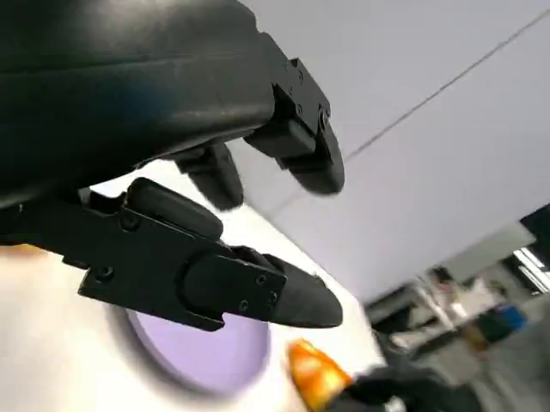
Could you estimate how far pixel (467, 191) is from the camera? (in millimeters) That's 666 mm.
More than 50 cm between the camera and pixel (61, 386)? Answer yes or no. no
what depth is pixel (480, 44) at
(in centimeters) Maybe 53.1 cm.
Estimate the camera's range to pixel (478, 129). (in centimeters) That's 60.1 cm.
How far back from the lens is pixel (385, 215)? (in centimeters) The depth is 69.3 cm.
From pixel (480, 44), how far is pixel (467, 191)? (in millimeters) About 271 mm, straight-line.
